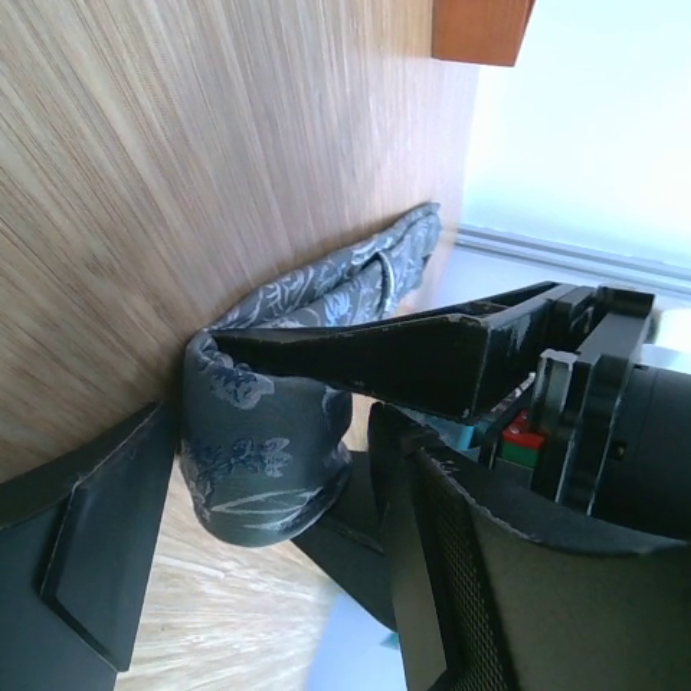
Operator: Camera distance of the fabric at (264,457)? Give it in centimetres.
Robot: 13.1 cm.
